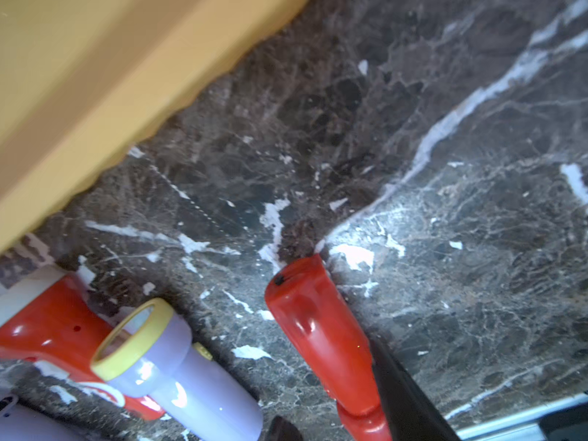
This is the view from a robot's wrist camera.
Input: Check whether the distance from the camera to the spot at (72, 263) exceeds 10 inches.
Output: No.
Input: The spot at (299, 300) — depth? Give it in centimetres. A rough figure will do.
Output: 12 centimetres.
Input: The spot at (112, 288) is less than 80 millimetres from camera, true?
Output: No.
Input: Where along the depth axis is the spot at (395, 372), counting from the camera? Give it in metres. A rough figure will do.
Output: 0.08 metres.
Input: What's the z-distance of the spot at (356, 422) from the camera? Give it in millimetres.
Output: 128 millimetres.
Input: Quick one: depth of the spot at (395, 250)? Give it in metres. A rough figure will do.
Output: 0.14 metres.
